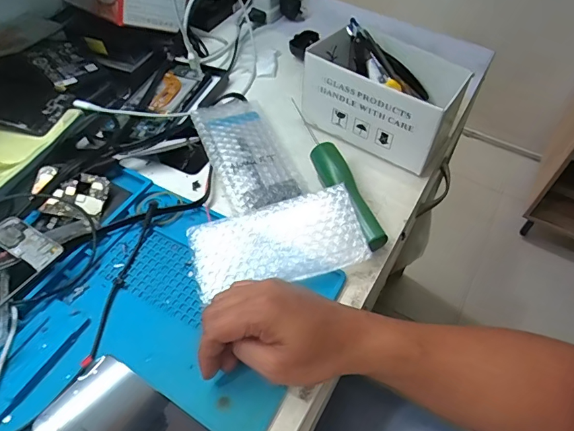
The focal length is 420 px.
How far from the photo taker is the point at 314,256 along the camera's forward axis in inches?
16.16

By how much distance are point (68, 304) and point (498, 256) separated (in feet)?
4.165

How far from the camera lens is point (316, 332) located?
12.57 inches

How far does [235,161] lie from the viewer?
500 mm

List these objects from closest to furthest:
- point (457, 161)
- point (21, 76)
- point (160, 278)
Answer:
1. point (160, 278)
2. point (21, 76)
3. point (457, 161)

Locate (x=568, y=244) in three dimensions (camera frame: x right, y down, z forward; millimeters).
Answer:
(870, 91, 1235)

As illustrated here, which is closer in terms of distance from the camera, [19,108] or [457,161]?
[19,108]

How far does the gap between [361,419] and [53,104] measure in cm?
52.2

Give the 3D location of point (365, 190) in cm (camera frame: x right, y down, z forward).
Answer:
(9.2, -2.9, 48.3)

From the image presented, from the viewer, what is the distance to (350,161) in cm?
49.3

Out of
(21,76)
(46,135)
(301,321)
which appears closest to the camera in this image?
(301,321)

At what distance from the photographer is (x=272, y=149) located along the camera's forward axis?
0.515 metres

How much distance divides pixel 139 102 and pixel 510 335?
0.507 m

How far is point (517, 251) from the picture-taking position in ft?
4.231

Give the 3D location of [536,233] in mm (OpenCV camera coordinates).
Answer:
(775, 55, 1248)

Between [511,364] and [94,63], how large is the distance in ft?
1.945

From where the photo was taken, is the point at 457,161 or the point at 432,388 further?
the point at 457,161

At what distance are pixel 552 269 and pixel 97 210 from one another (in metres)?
1.312

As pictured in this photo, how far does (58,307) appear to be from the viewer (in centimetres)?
40.1

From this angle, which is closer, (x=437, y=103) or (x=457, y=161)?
(x=437, y=103)

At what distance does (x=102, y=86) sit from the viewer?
56.6 cm

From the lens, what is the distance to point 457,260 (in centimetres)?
135.9

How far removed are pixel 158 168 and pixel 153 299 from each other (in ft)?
0.574
